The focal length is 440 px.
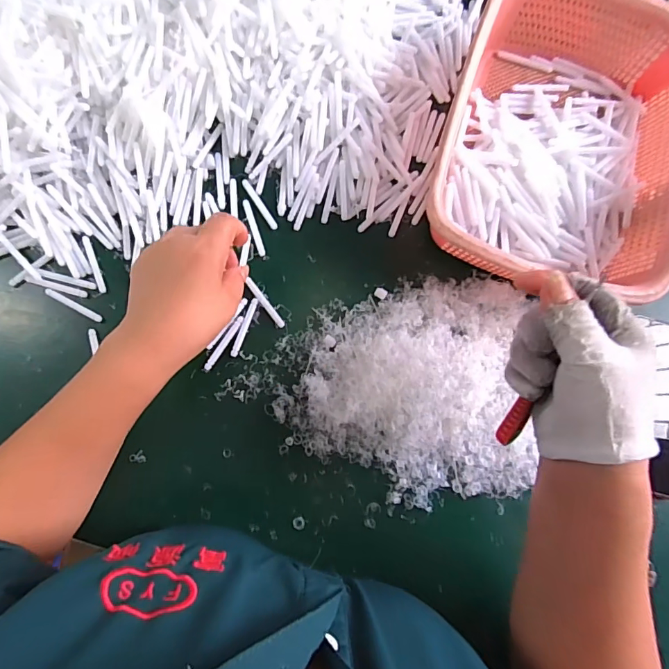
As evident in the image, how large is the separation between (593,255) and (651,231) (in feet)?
0.15

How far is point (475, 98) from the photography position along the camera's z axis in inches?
18.48

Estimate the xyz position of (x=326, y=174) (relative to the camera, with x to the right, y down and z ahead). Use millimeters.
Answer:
(-11, -158, 446)

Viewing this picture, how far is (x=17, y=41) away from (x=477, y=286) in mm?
476

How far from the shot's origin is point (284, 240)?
438 millimetres

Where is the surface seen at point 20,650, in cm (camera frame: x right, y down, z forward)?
(-13.4, 13.5, 17.3)

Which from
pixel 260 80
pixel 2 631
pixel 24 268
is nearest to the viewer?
pixel 2 631

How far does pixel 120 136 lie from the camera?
1.360 ft

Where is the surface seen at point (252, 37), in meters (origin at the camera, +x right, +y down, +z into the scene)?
(-0.083, -0.289, 0.435)

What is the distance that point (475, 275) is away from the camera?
0.45 meters

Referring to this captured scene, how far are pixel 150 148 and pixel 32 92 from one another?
0.356 feet

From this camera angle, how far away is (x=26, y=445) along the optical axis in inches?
11.37

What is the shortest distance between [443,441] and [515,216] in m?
0.23

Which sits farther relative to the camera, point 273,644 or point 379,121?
point 379,121

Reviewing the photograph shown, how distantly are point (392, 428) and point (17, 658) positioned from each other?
292 millimetres

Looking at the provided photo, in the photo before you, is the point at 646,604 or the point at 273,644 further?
the point at 646,604

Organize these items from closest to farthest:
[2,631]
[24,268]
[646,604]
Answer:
[2,631] < [646,604] < [24,268]

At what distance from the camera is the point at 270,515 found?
0.39m

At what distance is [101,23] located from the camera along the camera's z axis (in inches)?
16.02

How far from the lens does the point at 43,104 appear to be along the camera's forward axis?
0.39m

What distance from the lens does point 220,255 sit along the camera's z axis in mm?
325

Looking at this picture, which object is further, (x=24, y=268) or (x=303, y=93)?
(x=303, y=93)

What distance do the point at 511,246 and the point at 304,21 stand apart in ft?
0.97
